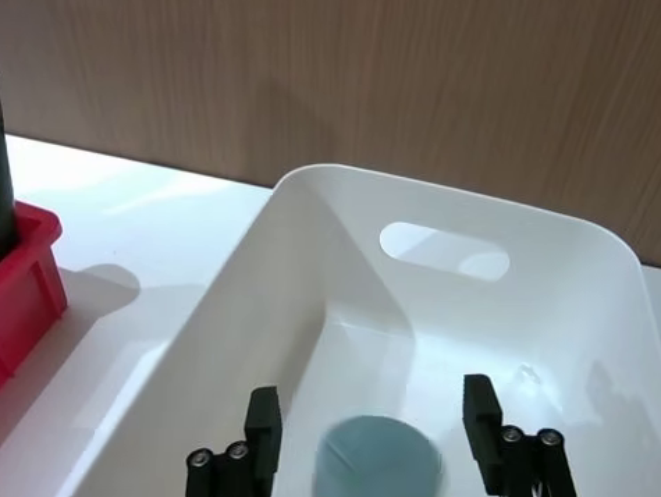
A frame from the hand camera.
> camera to the point at <516, 170> distance pls
A) 4.2 centimetres
B) 9.0 centimetres
C) 42.1 centimetres
D) 19.5 centimetres
C
> For this image, is the camera closer to the point at <427, 287> or not, when compared with the point at <491, 153>?
A) No
B) Yes
B
> What's the range from the camera to the point at <160, 67>?
A) 14.1 centimetres
B) 25.0 centimetres
C) 44.4 centimetres
C
> What's the range from the camera to the point at <644, 288>?
A) 25.3 centimetres
B) 47.3 centimetres
C) 13.5 centimetres
D) 88.6 centimetres
A
> Which is the more distant of the point at <267, 467> and the point at <458, 128>?
A) the point at <458, 128>
B) the point at <267, 467>
A
> Taking depth into account, what's the distance between the point at <644, 288> and the point at <267, 467>?
A) 20.1 centimetres
B) 12.3 centimetres
A
